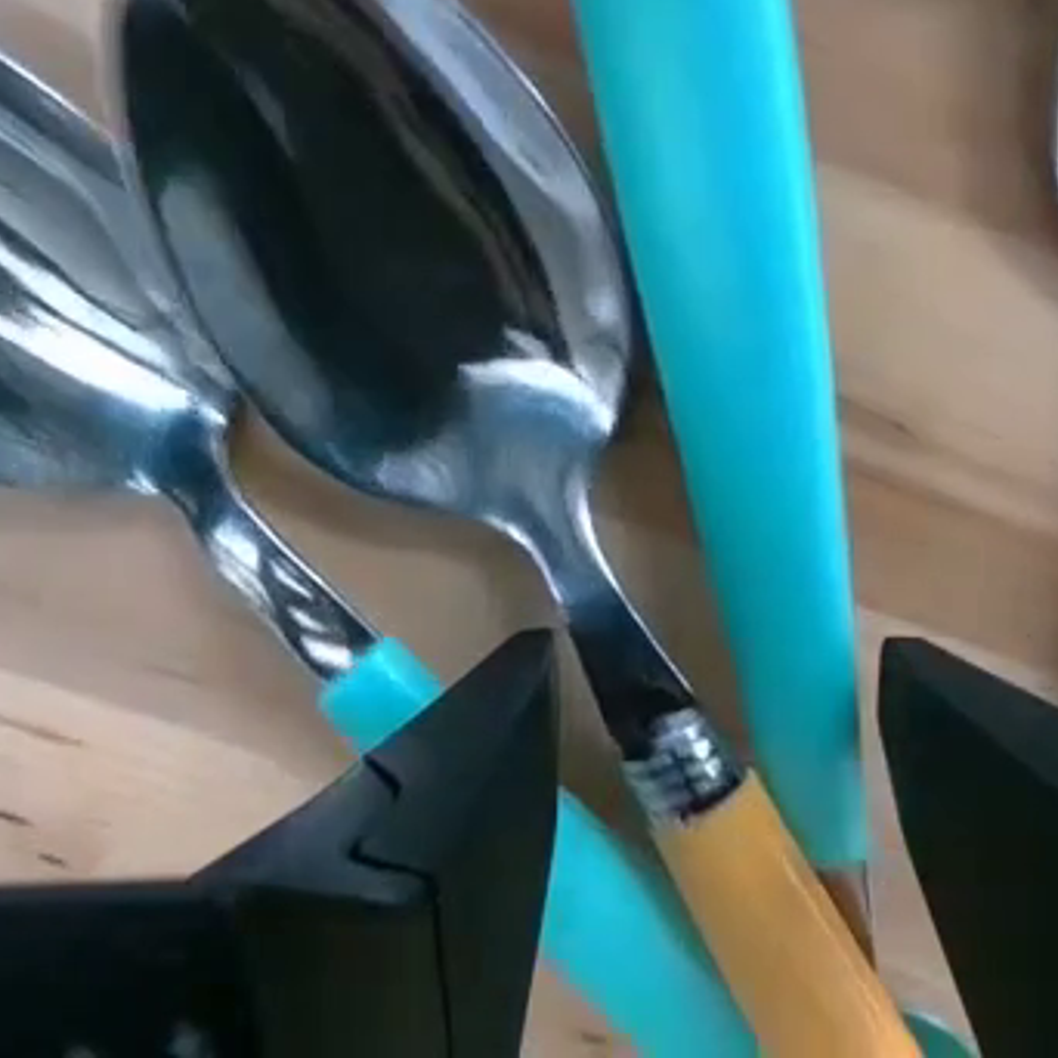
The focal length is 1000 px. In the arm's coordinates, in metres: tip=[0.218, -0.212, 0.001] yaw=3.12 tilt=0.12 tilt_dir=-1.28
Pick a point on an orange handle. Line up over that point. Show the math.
Orange handle: pixel (821, 1010)
Where the gripper would land: (747, 670)
Error right in the image ~ 0.008 m
Error up in the image ~ -0.029 m
Image right, in the arm's axes = (cos(yaw), sin(yaw)) = (cos(3.12), sin(3.12)) = (-1.000, 0.022)
Image up, in the arm's axes = (-sin(yaw), cos(yaw)) = (-0.022, -1.000)
Move = error right * image right + error up * image up = 0.008 * (-1.000, 0.022) + (-0.029) * (-0.022, -1.000) = (-0.007, 0.029) m
New position = tip + move = (0.218, -0.212) + (-0.007, 0.029) = (0.211, -0.183) m
Distance to move = sqrt((-0.007)**2 + 0.029**2) = 0.030 m
Lined up to begin with (within 0.02 m)? 0.030 >= 0.02, so no
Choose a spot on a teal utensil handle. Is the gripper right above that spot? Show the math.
Teal utensil handle: pixel (620, 938)
Where the gripper would land: (747, 670)
Error right in the image ~ -0.013 m
Error up in the image ~ -0.025 m
Image right, in the arm's axes = (cos(yaw), sin(yaw)) = (cos(3.12), sin(3.12)) = (-1.000, 0.022)
Image up, in the arm's axes = (-sin(yaw), cos(yaw)) = (-0.022, -1.000)
Move = error right * image right + error up * image up = -0.013 * (-1.000, 0.022) + (-0.025) * (-0.022, -1.000) = (0.014, 0.025) m
New position = tip + move = (0.218, -0.212) + (0.014, 0.025) = (0.232, -0.187) m
Distance to move = sqrt(0.014**2 + 0.025**2) = 0.029 m
Lined up (within 0.02 m)? 0.029 >= 0.02, so no
